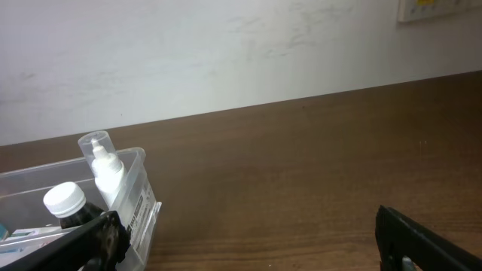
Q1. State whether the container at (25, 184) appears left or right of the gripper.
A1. In this image, the container at (25, 184) sits on the gripper's left.

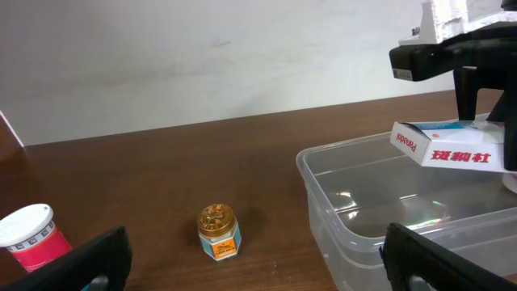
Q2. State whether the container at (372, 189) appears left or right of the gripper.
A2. In this image, the container at (372, 189) sits on the gripper's right.

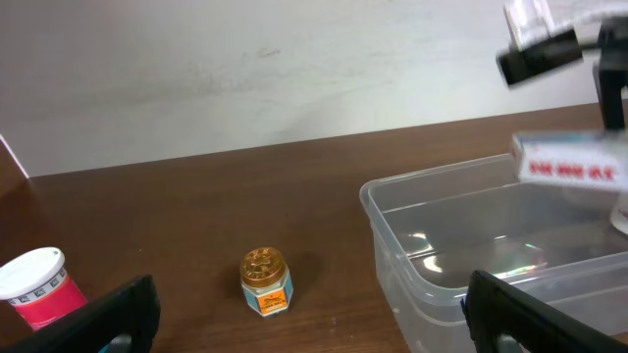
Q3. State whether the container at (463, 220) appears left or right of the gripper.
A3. In this image, the container at (463, 220) sits on the gripper's right.

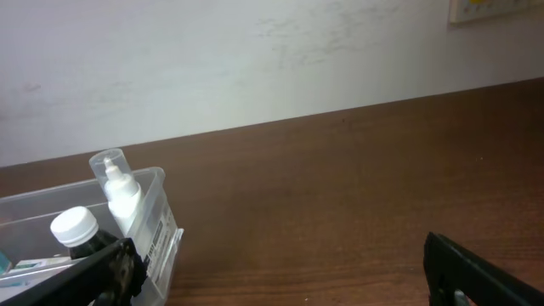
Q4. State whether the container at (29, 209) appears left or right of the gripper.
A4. In this image, the container at (29, 209) sits on the gripper's left.

